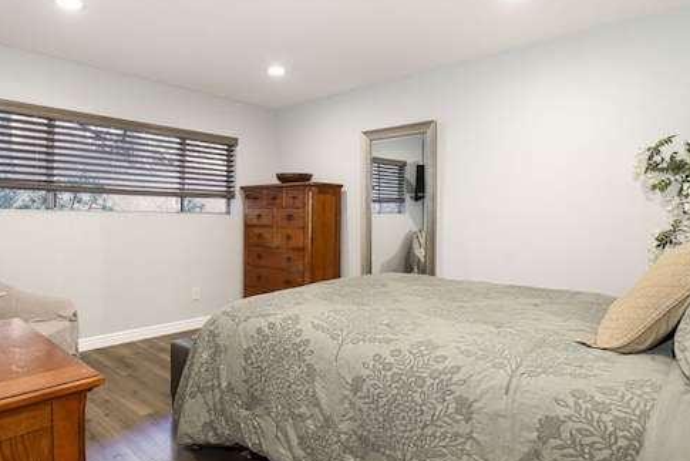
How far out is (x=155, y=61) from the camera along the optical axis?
3.41 metres

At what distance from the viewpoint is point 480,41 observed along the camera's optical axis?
318cm

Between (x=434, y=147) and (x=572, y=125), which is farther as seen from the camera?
(x=434, y=147)

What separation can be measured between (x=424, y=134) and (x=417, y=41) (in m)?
0.84

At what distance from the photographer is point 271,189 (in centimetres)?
440

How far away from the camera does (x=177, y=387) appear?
7.51 ft

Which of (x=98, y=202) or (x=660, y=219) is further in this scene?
(x=98, y=202)

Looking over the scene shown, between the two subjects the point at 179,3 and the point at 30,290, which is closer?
the point at 179,3

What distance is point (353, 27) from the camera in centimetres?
289

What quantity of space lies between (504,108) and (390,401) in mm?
2684

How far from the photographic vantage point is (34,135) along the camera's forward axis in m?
3.25

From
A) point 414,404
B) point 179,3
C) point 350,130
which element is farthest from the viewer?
point 350,130

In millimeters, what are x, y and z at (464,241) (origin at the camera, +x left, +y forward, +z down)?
(-961, 3613, 86)

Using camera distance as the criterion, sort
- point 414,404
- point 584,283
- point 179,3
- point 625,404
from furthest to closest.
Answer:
point 584,283, point 179,3, point 414,404, point 625,404

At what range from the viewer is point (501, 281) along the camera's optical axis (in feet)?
11.3

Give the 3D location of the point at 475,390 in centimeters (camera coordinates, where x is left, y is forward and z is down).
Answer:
(-38, 130, 46)

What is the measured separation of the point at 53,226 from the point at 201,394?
232 centimetres

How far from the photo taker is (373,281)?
2.78 metres

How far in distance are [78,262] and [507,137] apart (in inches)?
141

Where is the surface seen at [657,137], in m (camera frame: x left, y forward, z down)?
(-1.92, 2.81, -0.57)

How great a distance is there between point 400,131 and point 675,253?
104 inches

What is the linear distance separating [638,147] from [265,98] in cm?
331

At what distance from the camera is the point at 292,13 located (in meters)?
2.66
